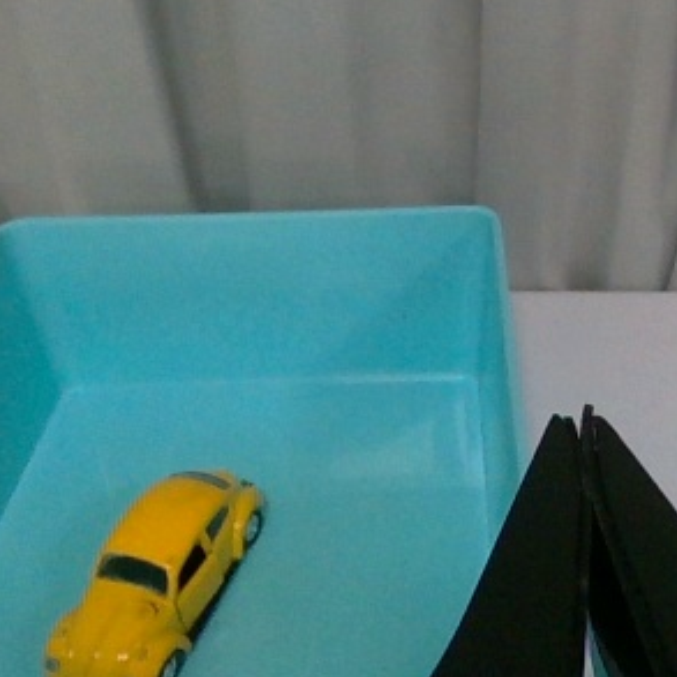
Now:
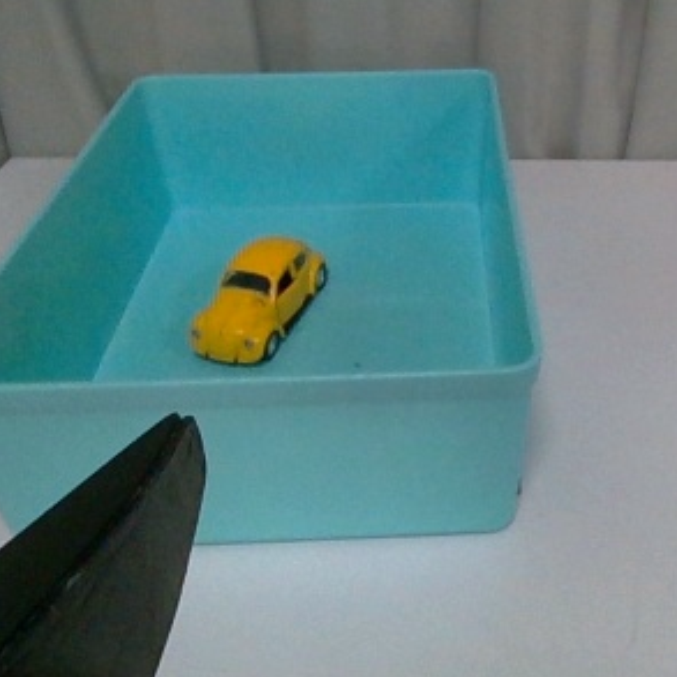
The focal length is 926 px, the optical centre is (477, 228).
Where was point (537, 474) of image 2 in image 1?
hidden
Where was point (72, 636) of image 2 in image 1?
on the gripper
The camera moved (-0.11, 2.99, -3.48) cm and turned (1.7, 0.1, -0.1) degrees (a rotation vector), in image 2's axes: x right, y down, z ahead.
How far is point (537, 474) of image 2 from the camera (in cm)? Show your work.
Same point in image 1: hidden, so can't triangulate
Estimated depth ≈ 43.6 cm
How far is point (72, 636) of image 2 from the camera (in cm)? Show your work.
Same point in image 1: it moves with the camera, so can't triangulate
Estimated depth ≈ 7.4 cm
